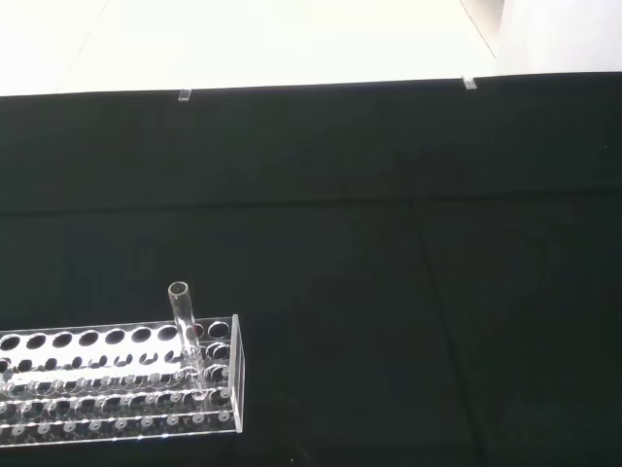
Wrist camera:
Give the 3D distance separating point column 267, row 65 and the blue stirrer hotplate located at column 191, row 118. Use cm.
I can't spot any blue stirrer hotplate.
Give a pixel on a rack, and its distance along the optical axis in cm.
column 117, row 380, 54.2 cm
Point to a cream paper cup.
I don't see the cream paper cup anywhere in the frame.
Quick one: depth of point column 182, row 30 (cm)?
Approx. 264.7 cm.
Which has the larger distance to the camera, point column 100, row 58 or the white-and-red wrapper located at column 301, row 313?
I can't find the white-and-red wrapper in this picture.
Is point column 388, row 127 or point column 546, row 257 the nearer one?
Point column 546, row 257.
